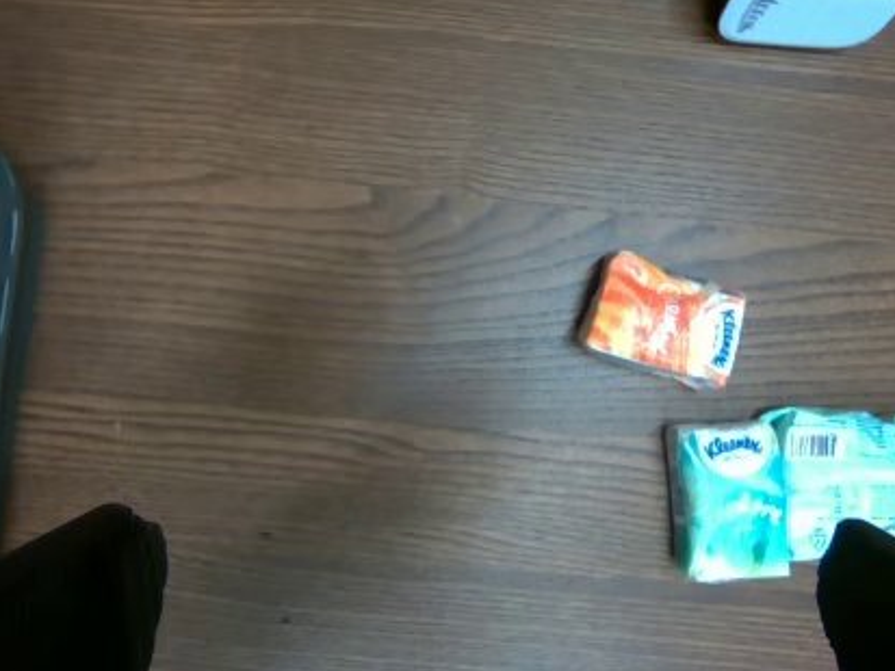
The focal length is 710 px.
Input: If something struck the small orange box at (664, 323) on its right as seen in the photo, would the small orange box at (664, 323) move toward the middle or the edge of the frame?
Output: the middle
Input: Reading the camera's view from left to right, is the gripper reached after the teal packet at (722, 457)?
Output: no
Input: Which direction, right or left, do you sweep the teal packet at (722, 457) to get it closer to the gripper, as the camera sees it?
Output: left
